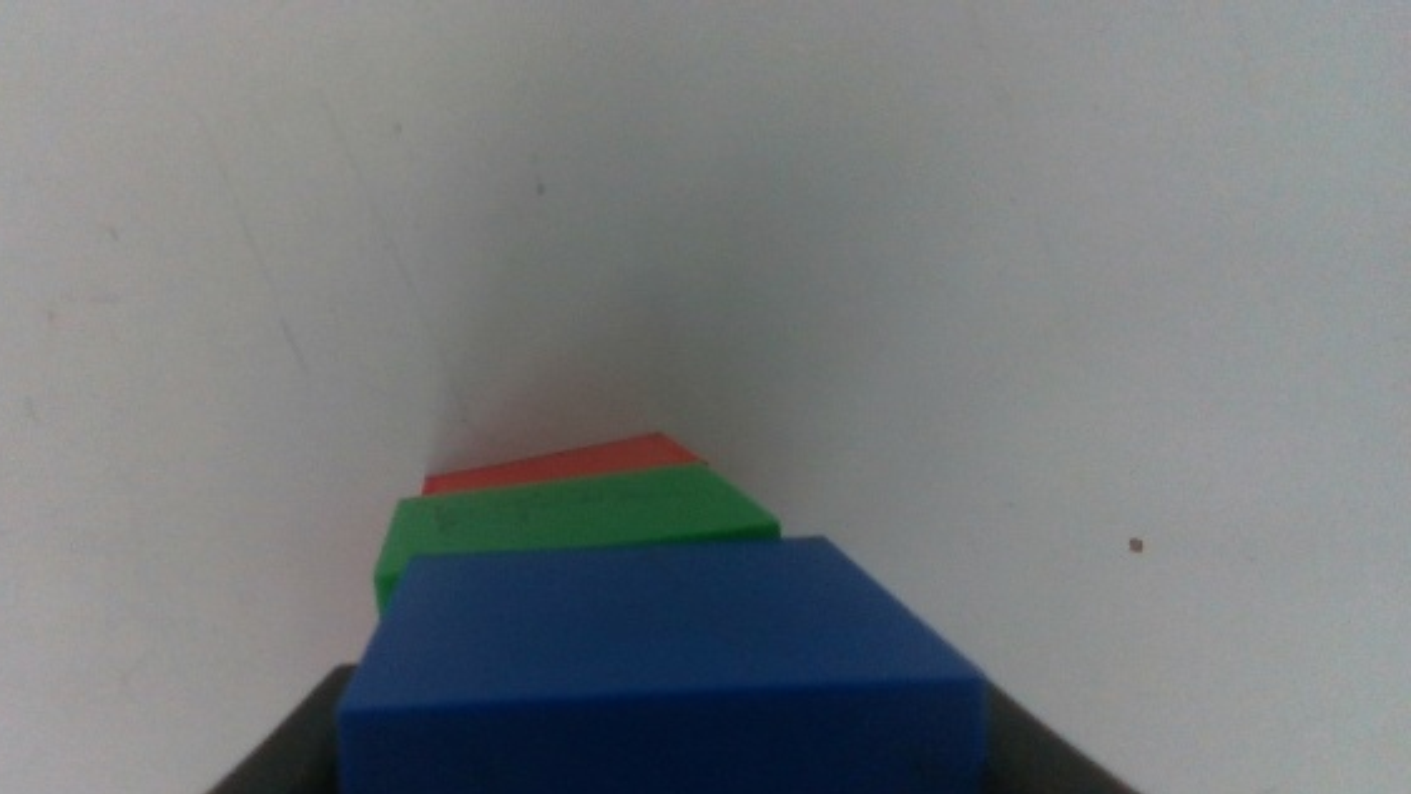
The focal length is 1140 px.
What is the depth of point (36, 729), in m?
0.231
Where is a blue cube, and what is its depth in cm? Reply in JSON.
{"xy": [661, 724], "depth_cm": 9.6}
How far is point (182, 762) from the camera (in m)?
0.236
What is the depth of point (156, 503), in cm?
22.7
